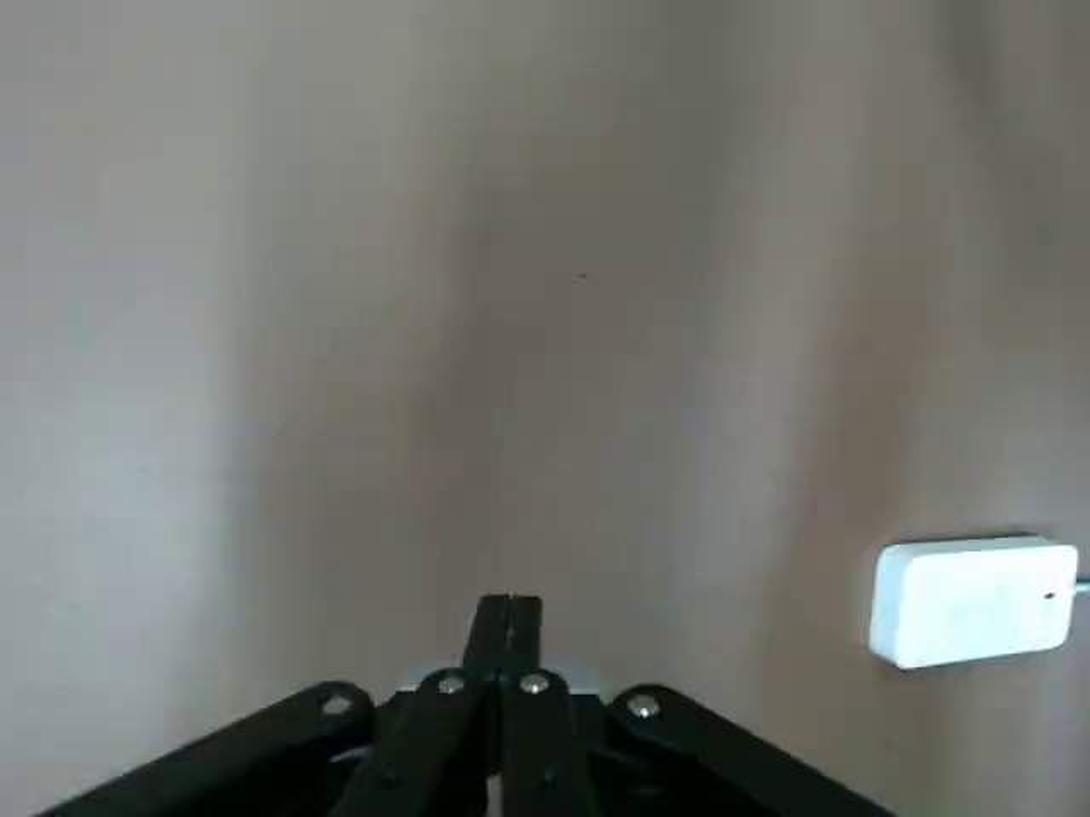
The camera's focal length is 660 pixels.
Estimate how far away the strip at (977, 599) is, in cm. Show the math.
Real span ~ 9.5 cm
Edge pixels: (973, 538), (982, 660)
Apparent span = sqrt((982 - 973)**2 + (660 - 538)**2) = 122 px
Distance = focal length * real span / apparent span = 660 * 9.5 / 122 = 51.4 cm
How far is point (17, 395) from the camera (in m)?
0.305
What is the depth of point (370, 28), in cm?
34.0
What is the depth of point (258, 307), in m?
0.338
